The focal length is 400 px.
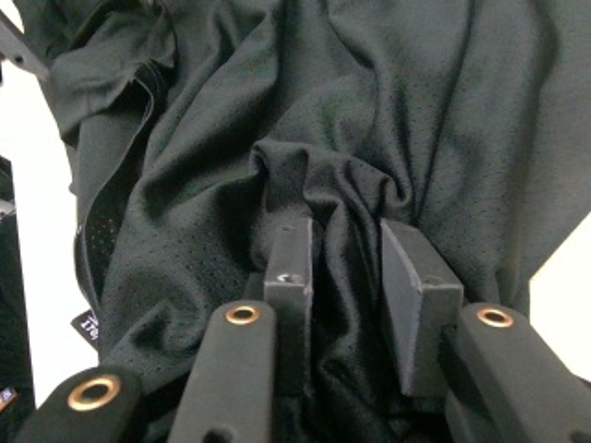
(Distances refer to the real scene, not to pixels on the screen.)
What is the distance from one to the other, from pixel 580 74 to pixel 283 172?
0.086 m

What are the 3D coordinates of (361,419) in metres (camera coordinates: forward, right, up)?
(0.080, 0.013, -0.040)

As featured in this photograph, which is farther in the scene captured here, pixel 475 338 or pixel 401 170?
pixel 401 170

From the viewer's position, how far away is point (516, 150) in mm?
95

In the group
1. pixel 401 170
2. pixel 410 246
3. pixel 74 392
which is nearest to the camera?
pixel 74 392

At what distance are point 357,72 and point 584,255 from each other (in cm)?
9.5

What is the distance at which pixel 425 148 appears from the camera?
4.29 inches

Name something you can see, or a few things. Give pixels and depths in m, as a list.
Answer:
- garment (431, 111): 0.114 m

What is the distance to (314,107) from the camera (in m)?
0.139

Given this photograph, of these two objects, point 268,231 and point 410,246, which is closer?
point 410,246

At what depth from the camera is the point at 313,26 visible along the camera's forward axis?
6.75 inches

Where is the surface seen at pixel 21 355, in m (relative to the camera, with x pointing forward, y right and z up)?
(0.325, -0.220, -0.108)

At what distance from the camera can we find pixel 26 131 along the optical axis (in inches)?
8.70

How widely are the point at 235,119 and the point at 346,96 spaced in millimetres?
39

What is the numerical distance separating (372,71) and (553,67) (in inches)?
2.20

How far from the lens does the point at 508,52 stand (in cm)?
11.3

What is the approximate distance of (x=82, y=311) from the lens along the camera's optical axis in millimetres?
156

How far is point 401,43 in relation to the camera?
14.1cm
